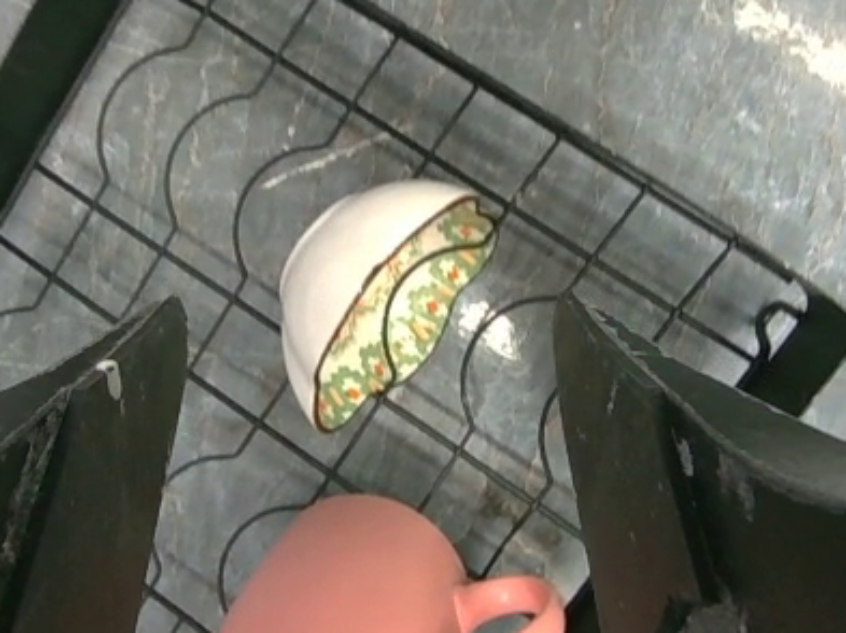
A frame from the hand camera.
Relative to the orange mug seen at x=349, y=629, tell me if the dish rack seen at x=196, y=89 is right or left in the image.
left
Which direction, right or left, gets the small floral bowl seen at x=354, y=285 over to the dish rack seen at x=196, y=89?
left
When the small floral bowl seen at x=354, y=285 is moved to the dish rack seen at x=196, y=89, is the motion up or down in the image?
up
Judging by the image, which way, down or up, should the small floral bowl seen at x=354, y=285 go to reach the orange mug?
down
